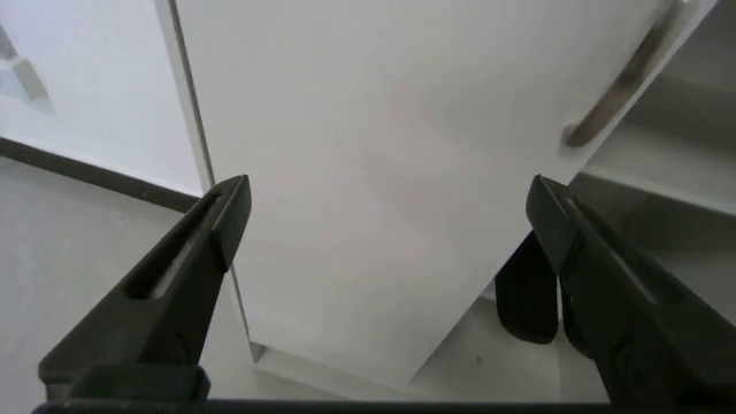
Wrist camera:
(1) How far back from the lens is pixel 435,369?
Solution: 53.0 cm
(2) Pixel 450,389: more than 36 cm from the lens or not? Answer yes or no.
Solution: Yes
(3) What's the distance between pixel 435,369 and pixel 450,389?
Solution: 3.2 cm
